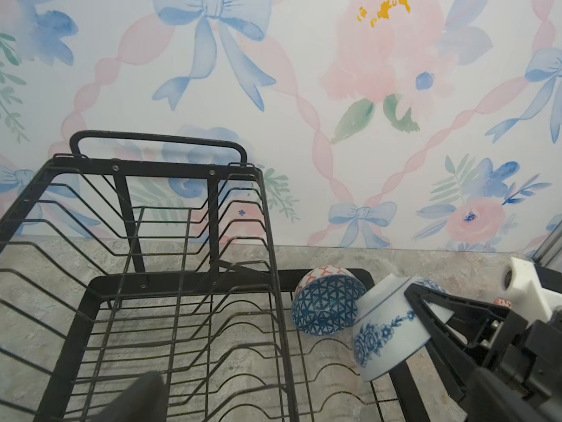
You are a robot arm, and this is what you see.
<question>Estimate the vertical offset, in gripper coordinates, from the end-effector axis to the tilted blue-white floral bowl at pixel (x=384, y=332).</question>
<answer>It's 0.118 metres down in the gripper's frame.</answer>
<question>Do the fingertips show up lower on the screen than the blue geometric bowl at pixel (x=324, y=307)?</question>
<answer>Yes.</answer>
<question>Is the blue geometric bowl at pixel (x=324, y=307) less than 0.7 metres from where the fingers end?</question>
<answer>yes</answer>
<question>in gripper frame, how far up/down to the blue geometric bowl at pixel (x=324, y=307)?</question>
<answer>It's 0.244 metres down.</answer>
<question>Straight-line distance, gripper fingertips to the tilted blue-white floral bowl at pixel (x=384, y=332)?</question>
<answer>That's about 0.186 metres.</answer>
